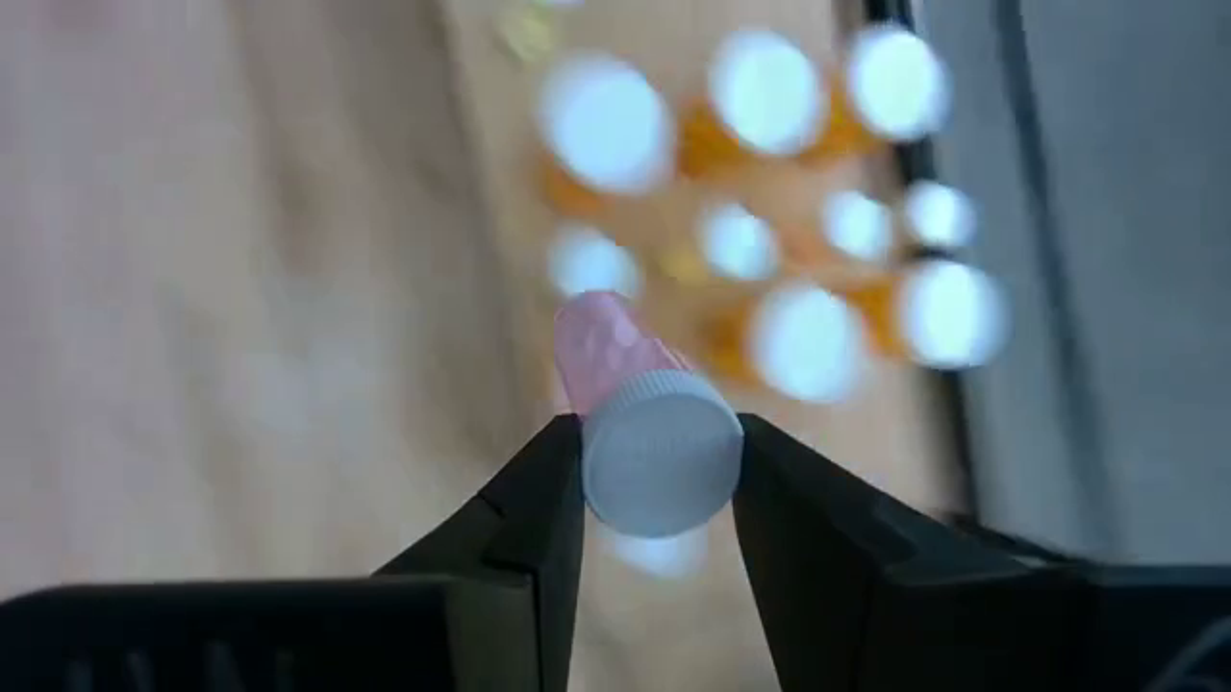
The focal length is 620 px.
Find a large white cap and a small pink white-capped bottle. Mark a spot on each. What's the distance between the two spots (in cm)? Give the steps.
Large white cap: pixel (604, 114), depth ≈ 22.5 cm
Small pink white-capped bottle: pixel (660, 423), depth ≈ 9.3 cm
Difference in the image plane ≈ 9.6 cm
Depth difference = 22.5 - 9.3 = 13.2 cm
Distance = √(difference in the image plane² + depth difference²) = √(9.6² + 13.2²) = 16.3 cm
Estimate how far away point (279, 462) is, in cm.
29.6
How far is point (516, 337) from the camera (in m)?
0.326
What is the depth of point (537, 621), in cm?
6.1
